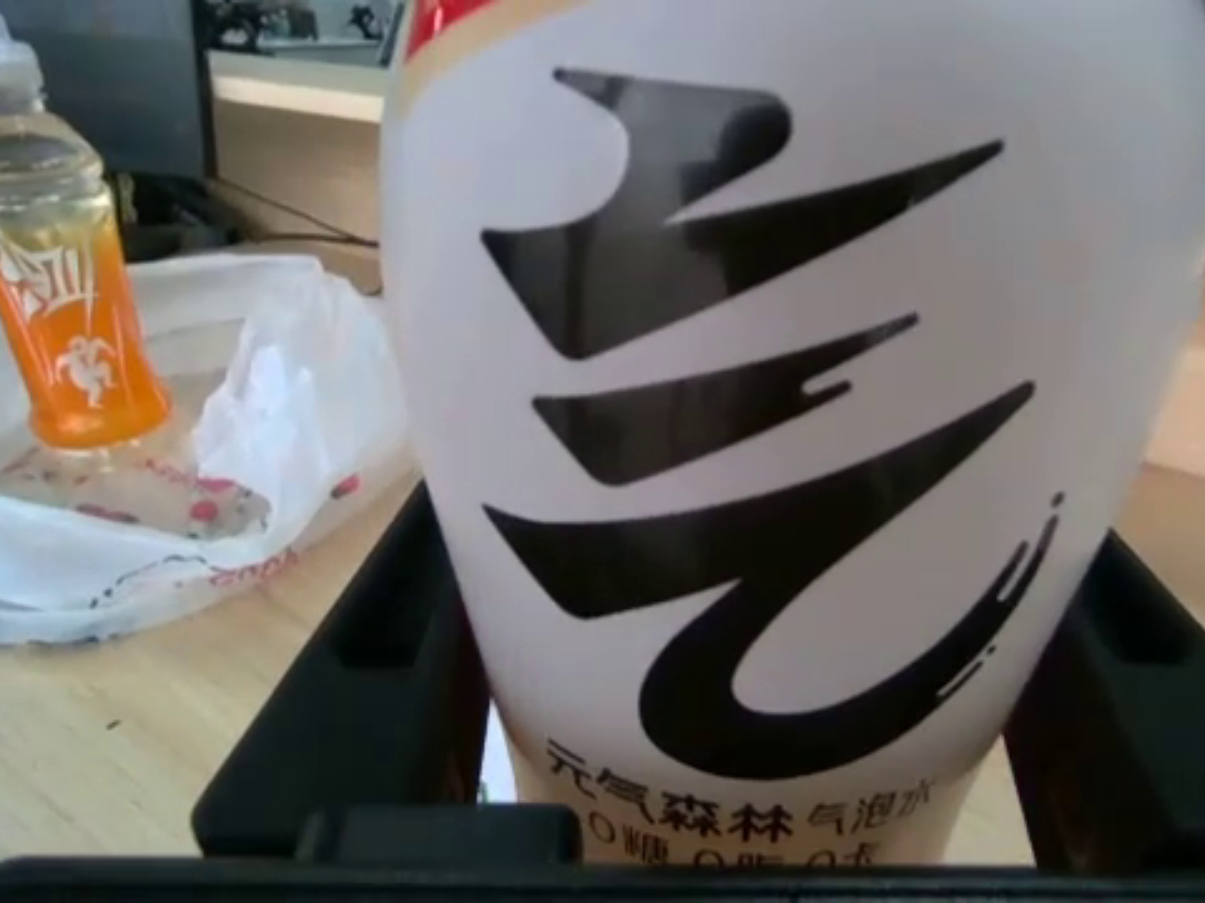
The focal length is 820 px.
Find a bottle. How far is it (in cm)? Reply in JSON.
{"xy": [802, 430], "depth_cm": 5.9}
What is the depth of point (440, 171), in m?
0.060
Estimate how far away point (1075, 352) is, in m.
0.060
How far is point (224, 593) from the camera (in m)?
0.366
